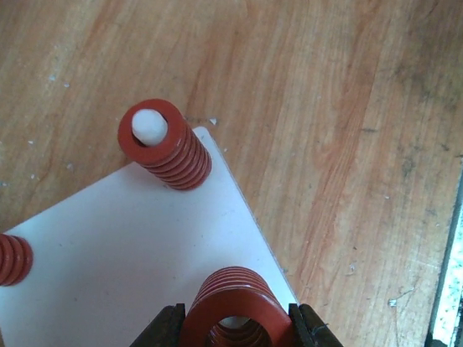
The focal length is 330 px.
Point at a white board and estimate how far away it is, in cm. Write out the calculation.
Pixel: (127, 247)
Edge pixels: (4, 340), (251, 213)
Size in pixels = √((251 − 4)² + (340 − 213)²) = 278 px
Real size ≈ 15.9 cm
Distance from the camera = focal length × real size ÷ size in pixels = 330 × 15.9 ÷ 278 = 18.9 cm
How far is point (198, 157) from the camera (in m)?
0.163
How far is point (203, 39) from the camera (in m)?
0.222
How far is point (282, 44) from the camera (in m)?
0.212
